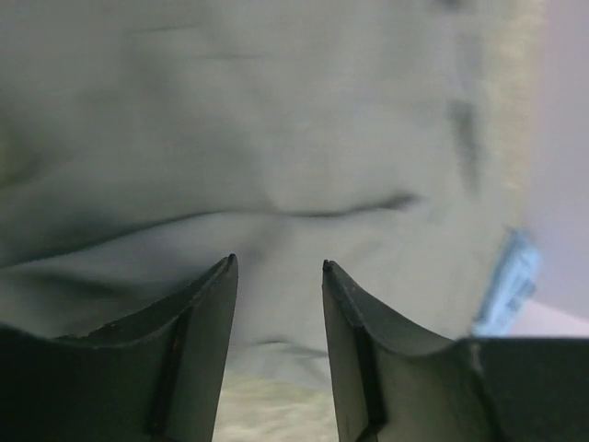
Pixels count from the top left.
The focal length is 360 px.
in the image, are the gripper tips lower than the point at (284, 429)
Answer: No
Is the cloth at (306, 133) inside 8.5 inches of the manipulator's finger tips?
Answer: Yes
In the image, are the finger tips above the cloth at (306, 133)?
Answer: No
